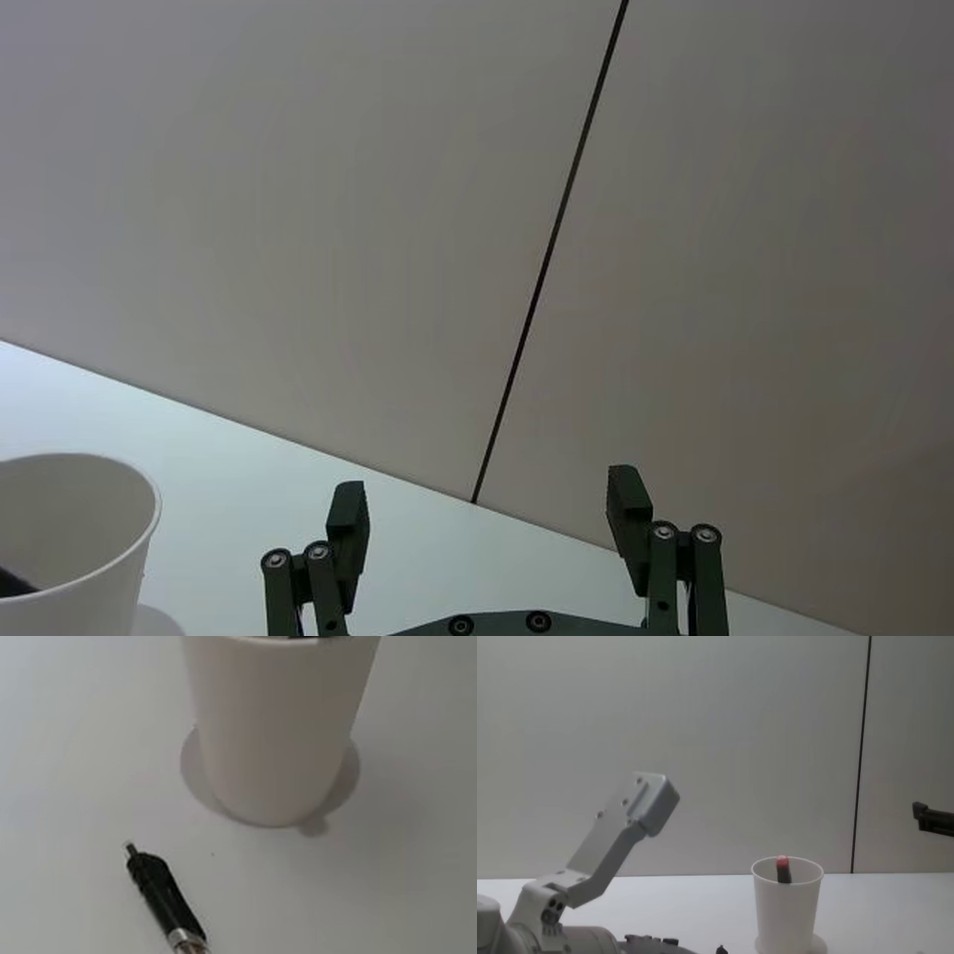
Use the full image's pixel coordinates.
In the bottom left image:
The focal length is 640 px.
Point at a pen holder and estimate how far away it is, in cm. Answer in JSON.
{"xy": [275, 708], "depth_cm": 23.8}
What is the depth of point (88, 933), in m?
0.266
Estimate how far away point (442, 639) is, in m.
0.416
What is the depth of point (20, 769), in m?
0.325
